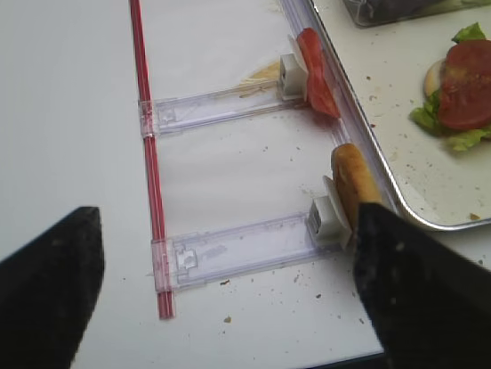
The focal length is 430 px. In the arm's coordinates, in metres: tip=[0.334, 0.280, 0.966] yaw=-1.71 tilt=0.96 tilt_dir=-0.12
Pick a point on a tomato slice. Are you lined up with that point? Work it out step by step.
Tomato slice: pixel (320, 97)
Going straight down, the gripper lands at: (237, 348)
Error right in the picture ≈ 0.074 m
Error up in the picture ≈ 0.180 m
Picture right, in the arm's axes = (cos(yaw), sin(yaw)) = (cos(-1.71), sin(-1.71)) = (-0.139, -0.990)
Picture up, in the arm's axes = (-sin(yaw), cos(yaw)) = (0.990, -0.139)
Move = error right · picture right + error up · picture up = 0.074 · (-0.139, -0.990) + 0.180 · (0.990, -0.139) = (0.168, -0.098) m
Goal = tip + move = (0.334, 0.280) + (0.168, -0.098) = (0.502, 0.182) m
Length of the move = √(0.168² + (-0.098)²) = 0.194 m
Lined up (within 0.02 m)? 0.194 ≥ 0.02, so no
